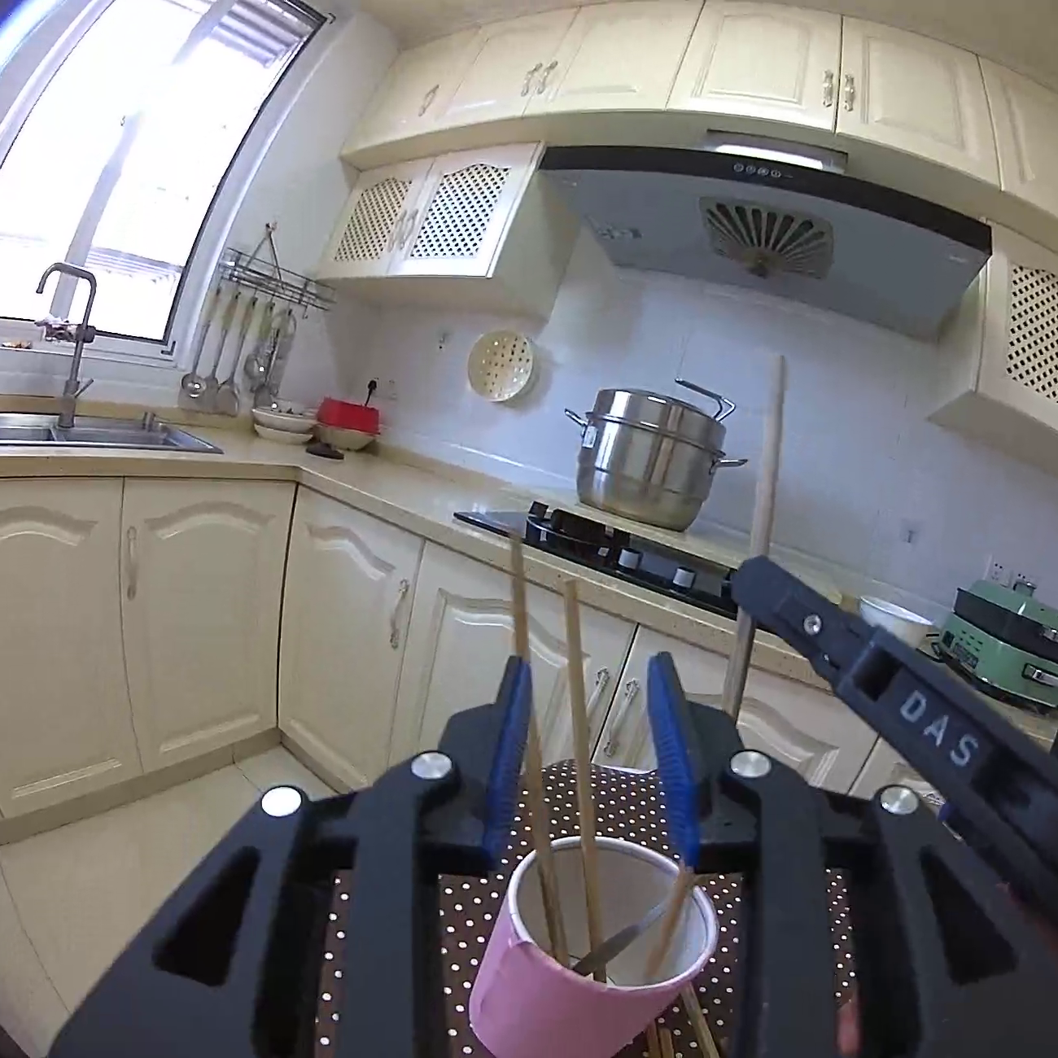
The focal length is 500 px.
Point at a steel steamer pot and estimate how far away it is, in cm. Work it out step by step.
Location: (647, 461)
Opposite edges: (577, 469), (724, 448)
Size in pixels = √((724 − 577)² + (469 − 448)²) = 148 px
Actual size ≈ 29.0 cm
Depth = focal length × actual size / size in pixels = 500 × 29.0 / 148 = 98.0 cm
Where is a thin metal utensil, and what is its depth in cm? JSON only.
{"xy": [622, 945], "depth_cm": 15.5}
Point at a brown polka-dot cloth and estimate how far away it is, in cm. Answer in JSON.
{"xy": [631, 802], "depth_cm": 37.2}
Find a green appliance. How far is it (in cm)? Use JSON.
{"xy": [1005, 648], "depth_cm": 63.1}
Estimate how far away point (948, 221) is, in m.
0.542
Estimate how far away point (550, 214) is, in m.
1.148
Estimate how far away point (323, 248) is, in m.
1.274
